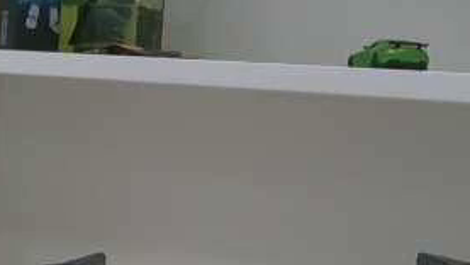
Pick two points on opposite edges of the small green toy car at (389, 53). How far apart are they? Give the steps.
Real size: about 5.6 cm
Edge pixels: (355, 52), (428, 56)
Apparent size = sqrt((428 - 355)^2 + (56 - 52)^2) = 73 px
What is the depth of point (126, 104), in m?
0.753
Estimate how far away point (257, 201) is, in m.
0.703
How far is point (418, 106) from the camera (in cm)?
64.7
